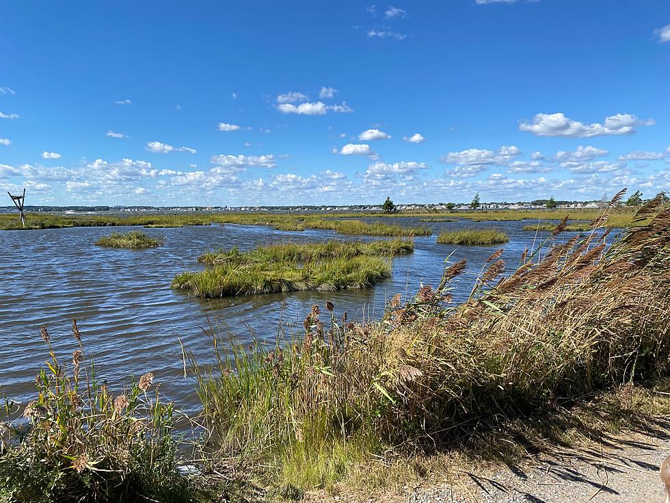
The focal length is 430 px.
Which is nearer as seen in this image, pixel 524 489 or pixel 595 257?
pixel 524 489

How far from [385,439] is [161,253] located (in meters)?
24.5

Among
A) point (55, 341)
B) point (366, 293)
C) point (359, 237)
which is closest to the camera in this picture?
point (55, 341)

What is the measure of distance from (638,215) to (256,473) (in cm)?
530

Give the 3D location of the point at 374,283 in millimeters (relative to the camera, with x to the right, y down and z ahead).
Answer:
(1467, 1178, 15758)

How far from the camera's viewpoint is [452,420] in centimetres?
338

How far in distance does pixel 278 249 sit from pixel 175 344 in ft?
37.1

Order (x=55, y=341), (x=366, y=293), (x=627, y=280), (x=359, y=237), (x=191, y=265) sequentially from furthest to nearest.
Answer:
(x=359, y=237), (x=191, y=265), (x=366, y=293), (x=55, y=341), (x=627, y=280)

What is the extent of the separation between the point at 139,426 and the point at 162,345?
5.99 m

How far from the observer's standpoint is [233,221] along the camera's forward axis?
74188mm

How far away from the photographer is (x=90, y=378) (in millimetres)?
6551

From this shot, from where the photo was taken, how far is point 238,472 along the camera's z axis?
10.5 feet

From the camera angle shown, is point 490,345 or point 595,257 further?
point 595,257

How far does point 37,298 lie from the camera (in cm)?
1237

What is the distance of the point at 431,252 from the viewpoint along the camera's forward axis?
27.4 m

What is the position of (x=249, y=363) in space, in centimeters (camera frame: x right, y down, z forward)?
(-91, 119, 456)

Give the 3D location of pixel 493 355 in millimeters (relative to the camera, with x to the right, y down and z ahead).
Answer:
(1326, 870, 3600)

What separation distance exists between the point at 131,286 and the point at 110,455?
1340 cm

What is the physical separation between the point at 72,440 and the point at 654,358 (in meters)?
5.26

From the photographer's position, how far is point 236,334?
29.7 ft

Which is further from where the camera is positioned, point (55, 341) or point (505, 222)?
point (505, 222)

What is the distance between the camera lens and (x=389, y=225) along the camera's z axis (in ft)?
150

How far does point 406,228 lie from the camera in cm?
4534
